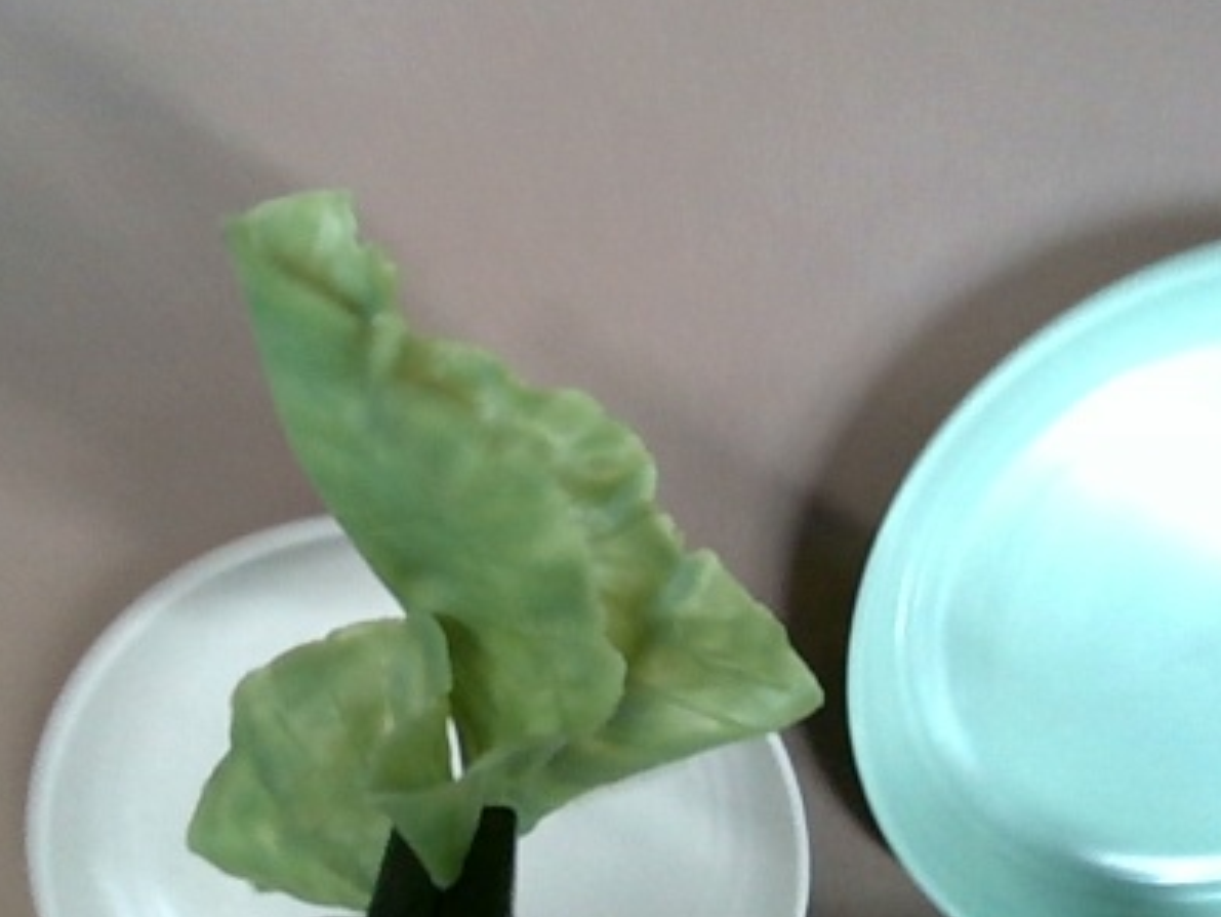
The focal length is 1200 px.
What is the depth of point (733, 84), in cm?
27.1
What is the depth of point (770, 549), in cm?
30.1
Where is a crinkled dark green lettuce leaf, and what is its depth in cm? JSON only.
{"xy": [592, 650], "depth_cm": 13.8}
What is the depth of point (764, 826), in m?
0.301
